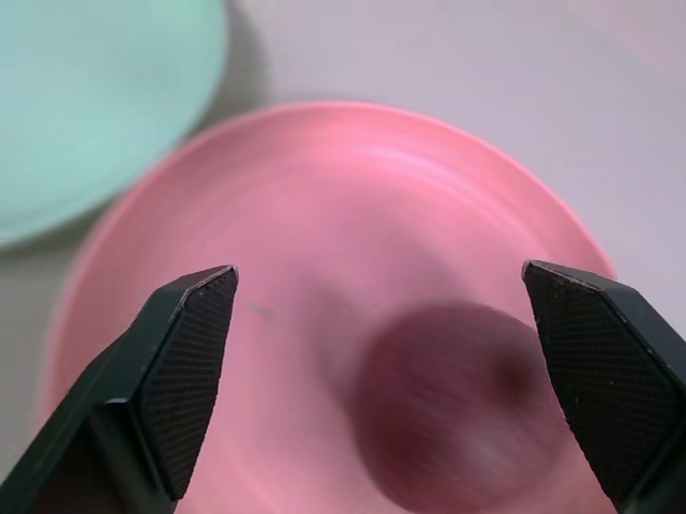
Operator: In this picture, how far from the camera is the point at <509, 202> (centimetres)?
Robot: 19.0 centimetres.
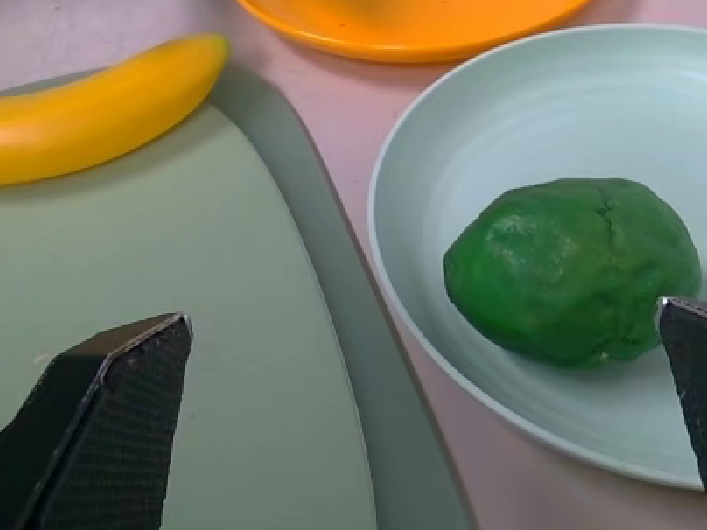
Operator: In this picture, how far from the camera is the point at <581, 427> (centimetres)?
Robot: 18.6 centimetres.
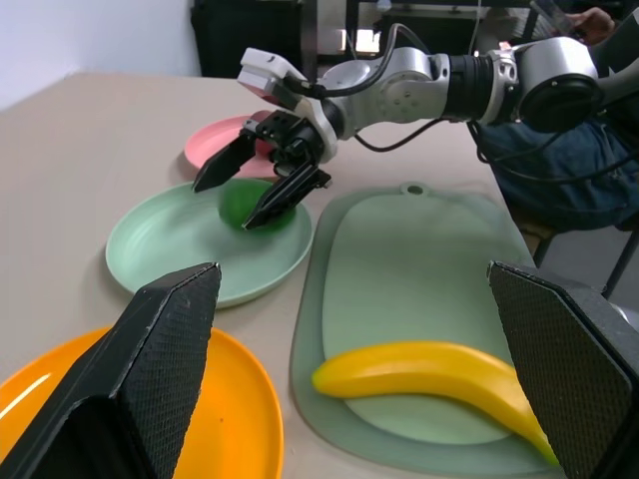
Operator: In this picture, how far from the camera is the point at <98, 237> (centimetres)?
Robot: 39.5 centimetres.
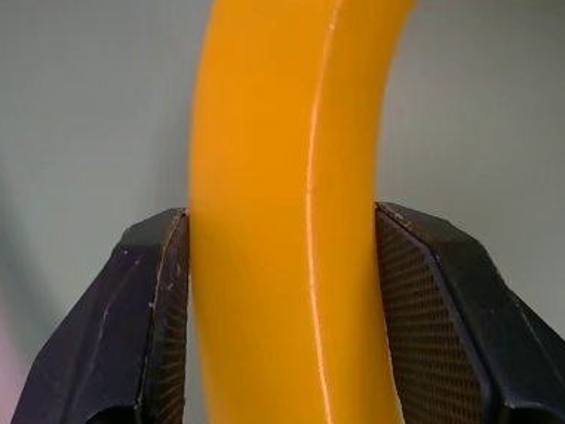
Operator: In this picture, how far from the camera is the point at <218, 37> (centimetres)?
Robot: 9.8 centimetres.
